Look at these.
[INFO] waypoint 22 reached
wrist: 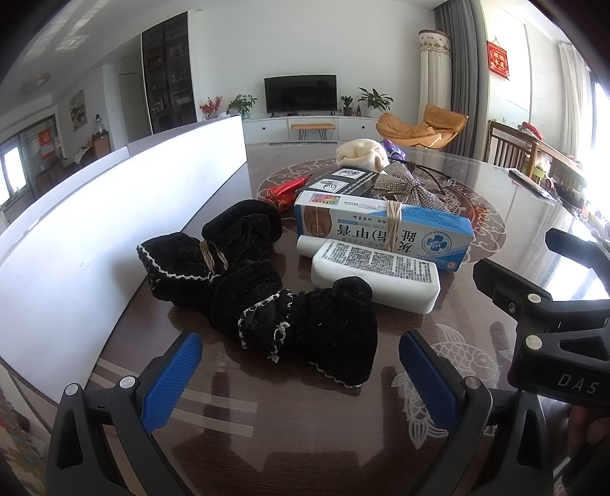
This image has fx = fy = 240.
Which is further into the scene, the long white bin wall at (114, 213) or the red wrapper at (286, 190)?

The red wrapper.

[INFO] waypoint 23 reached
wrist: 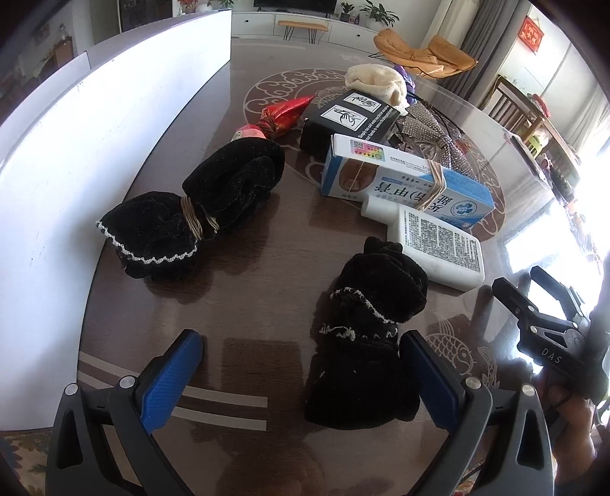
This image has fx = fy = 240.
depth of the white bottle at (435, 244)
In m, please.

0.141 m.

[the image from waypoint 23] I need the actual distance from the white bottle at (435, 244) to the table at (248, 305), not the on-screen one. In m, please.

0.126 m.

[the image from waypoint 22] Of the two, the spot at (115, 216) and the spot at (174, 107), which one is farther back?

The spot at (174, 107).

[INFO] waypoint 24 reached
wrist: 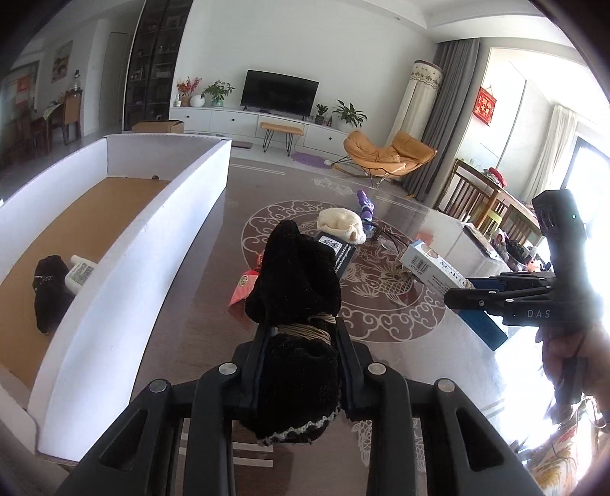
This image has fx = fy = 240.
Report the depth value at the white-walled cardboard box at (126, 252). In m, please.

0.133 m.

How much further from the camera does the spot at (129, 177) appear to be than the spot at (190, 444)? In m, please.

0.343 m.

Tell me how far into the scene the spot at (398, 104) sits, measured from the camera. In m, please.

2.388 m.

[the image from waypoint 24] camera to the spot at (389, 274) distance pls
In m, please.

0.367 m.

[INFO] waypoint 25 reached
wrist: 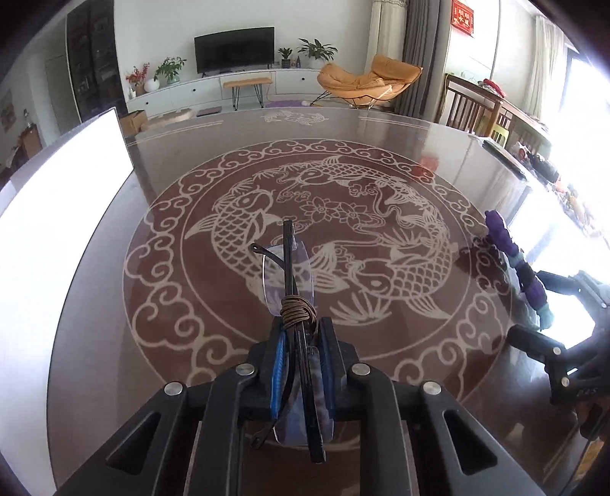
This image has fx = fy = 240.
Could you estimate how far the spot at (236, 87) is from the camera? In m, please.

1.935 m.

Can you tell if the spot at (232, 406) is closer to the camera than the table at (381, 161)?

Yep.

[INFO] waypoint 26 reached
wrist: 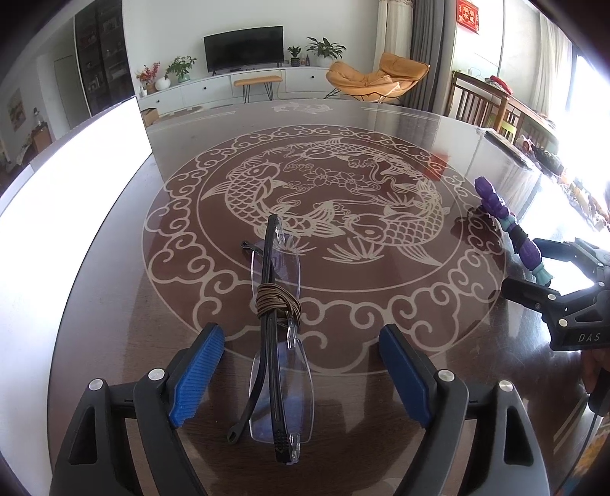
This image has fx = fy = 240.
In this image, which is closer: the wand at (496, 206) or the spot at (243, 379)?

The spot at (243, 379).

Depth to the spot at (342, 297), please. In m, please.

0.136 m.

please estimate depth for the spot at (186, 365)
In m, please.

0.074 m.

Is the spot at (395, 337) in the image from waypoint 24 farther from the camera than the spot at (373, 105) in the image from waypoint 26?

Nope.

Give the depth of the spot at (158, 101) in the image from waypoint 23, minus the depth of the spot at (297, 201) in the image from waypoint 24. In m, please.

-0.338 m.

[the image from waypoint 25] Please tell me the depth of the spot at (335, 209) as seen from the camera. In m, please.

0.203 m.

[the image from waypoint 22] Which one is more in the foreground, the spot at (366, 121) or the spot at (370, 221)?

The spot at (370, 221).

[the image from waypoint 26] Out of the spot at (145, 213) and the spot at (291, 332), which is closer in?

The spot at (291, 332).

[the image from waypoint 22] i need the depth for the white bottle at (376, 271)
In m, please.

0.145 m.

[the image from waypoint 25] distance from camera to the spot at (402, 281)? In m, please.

0.158 m.

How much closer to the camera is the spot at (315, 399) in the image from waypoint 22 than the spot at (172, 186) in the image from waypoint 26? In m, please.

0.102 m.

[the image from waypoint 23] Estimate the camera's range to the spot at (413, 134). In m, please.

0.153 m.

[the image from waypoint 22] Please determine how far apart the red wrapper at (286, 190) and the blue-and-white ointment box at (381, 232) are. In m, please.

0.126 m.

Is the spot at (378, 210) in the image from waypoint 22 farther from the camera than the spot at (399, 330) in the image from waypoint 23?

Yep.

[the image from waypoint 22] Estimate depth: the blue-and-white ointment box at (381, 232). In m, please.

0.162 m.

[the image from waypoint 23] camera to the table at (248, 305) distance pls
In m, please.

0.127 m.

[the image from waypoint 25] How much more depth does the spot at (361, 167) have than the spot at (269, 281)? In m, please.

0.103 m.

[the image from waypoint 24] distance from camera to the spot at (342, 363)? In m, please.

0.085 m.

